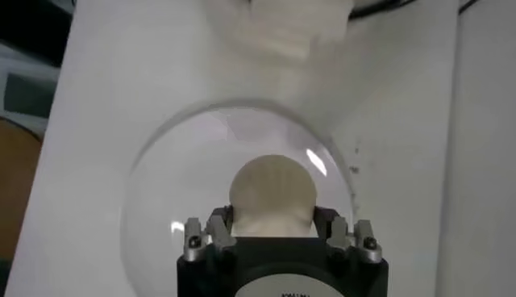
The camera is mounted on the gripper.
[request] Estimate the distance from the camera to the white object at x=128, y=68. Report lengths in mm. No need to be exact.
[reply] approximately 386 millimetres
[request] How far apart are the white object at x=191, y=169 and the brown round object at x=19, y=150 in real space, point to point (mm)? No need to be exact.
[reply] approximately 1084 millimetres
